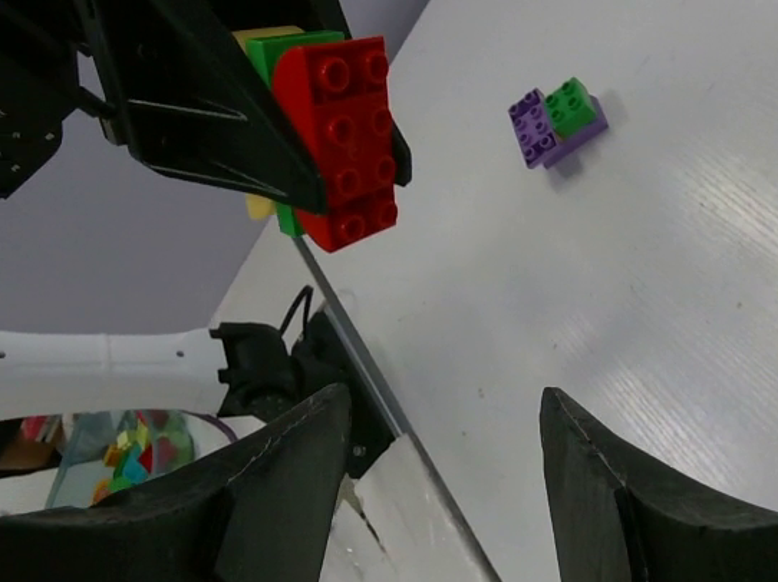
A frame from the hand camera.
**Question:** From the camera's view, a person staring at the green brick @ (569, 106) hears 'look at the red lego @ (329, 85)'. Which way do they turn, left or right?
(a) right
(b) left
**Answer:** b

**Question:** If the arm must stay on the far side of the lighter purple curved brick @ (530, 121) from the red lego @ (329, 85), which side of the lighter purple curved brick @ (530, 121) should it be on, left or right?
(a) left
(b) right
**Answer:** b

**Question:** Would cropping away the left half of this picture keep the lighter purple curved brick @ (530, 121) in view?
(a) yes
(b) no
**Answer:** a

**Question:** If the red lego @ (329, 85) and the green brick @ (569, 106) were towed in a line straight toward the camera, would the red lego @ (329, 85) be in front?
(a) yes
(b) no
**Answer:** a

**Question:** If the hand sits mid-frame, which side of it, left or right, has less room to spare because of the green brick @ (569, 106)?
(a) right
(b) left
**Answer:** a

